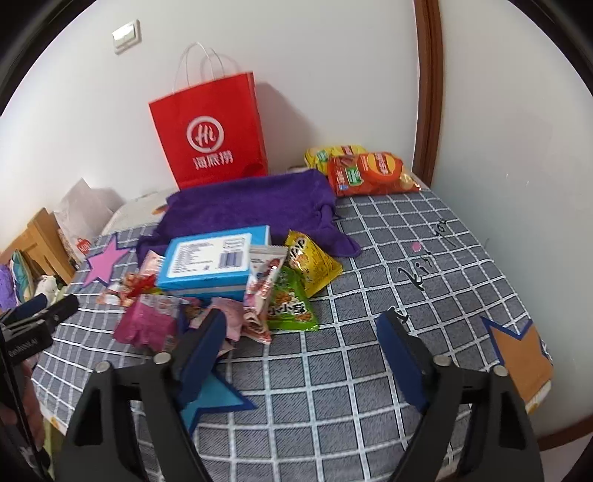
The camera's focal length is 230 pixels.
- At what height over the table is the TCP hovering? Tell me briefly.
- To bring its tips level with the table, the hand must descend 12.8 centimeters.
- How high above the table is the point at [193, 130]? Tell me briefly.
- Relative to the table, the height of the point at [193, 130] is 16.8 centimeters.
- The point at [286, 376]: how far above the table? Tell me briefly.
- The point at [286, 376] is 0.0 centimeters above the table.
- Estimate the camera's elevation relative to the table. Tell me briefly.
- The lens's height over the table is 24.4 centimeters.
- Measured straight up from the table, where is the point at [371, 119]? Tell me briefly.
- The point at [371, 119] is 11.6 centimeters above the table.
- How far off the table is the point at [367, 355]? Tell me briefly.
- The point at [367, 355] is 0.0 centimeters above the table.
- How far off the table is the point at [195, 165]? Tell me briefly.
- Relative to the table, the height of the point at [195, 165] is 8.3 centimeters.
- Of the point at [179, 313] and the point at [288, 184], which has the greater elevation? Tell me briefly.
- Of the point at [179, 313] and the point at [288, 184], the point at [179, 313] is higher.
